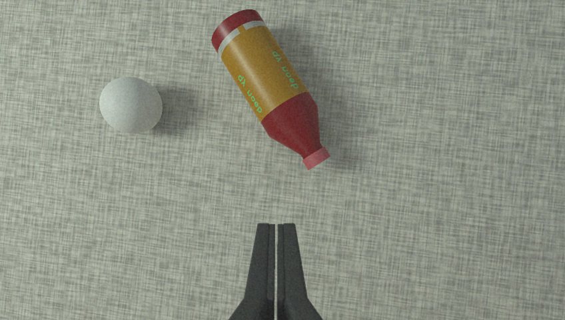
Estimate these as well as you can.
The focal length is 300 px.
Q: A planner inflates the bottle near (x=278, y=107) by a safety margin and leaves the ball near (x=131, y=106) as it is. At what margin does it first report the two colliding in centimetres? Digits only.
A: 8.6
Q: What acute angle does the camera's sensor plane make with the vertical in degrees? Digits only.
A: 85
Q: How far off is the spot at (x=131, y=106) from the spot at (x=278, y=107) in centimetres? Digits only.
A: 16.1
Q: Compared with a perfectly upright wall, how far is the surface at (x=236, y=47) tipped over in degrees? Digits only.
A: 72
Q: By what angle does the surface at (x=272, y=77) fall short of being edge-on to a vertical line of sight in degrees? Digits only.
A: 80
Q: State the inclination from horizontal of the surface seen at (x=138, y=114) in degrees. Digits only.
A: 49
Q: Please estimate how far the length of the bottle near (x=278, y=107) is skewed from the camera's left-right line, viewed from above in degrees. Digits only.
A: 58
